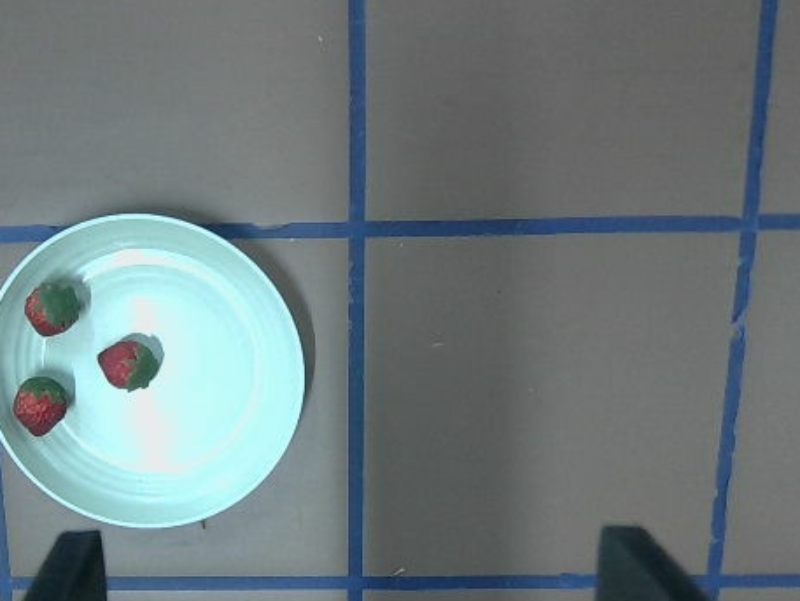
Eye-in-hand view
narrower than 0.06 m, the strawberry at column 41, row 400? Answer: Yes.
